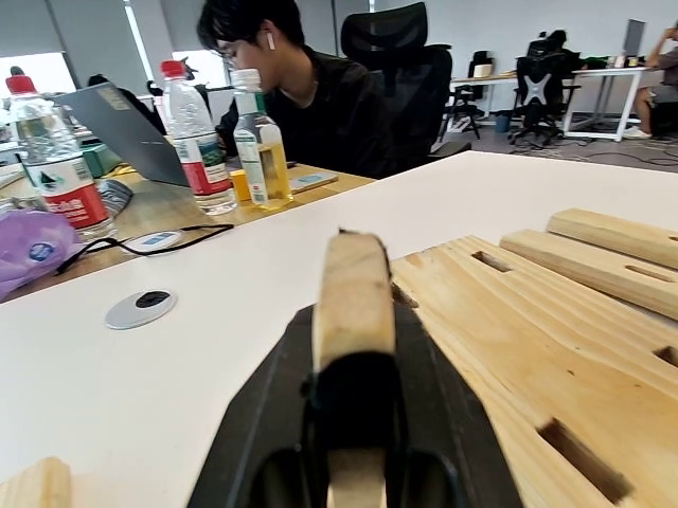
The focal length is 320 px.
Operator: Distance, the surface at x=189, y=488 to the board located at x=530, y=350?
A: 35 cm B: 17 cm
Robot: B
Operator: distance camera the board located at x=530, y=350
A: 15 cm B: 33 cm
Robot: A
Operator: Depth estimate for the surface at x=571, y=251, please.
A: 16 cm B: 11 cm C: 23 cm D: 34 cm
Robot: C
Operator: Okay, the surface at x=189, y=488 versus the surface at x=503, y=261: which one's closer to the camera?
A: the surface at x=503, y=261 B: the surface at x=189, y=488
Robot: B
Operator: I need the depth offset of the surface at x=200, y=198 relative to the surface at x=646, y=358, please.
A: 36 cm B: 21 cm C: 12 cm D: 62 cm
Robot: A
